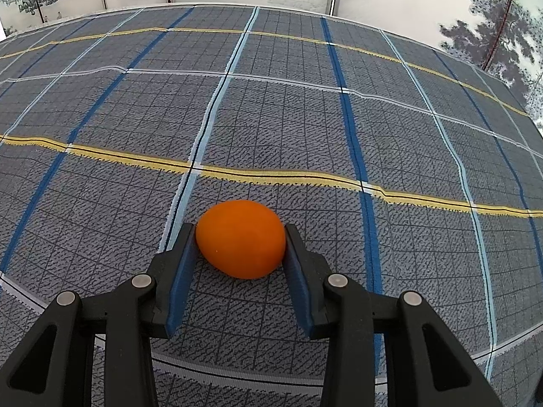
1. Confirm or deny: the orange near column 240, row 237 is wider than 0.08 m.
No.
